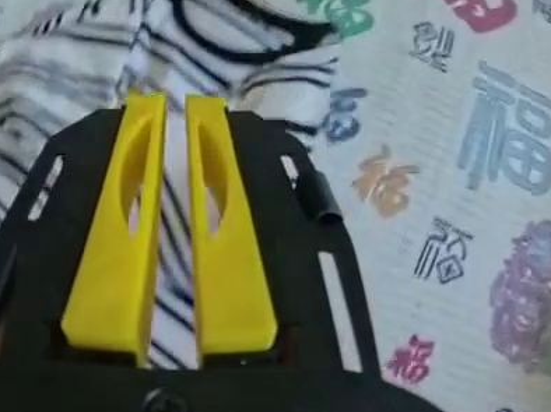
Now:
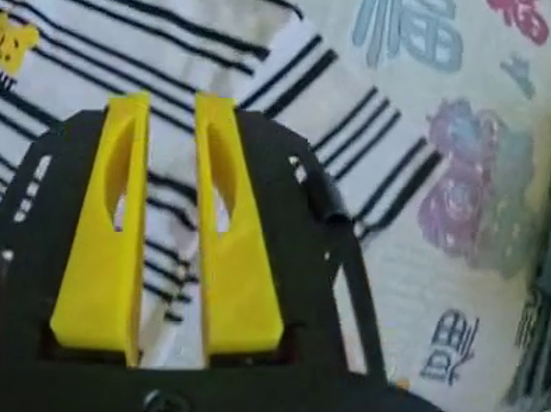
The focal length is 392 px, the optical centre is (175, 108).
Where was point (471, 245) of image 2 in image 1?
[532, 353]
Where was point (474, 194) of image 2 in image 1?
[543, 309]
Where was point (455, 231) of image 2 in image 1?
[520, 341]
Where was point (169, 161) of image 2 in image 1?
hidden
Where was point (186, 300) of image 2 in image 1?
hidden
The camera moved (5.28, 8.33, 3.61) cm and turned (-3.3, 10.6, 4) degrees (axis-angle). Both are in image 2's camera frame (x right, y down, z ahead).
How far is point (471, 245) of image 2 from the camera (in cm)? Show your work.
Same point in image 1: (532, 353)
Lens distortion: too large to triangulate
Estimated depth ≈ 28.6 cm
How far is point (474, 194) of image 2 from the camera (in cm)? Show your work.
Same point in image 1: (543, 309)
Lens distortion: too large to triangulate
Estimated depth ≈ 30.1 cm
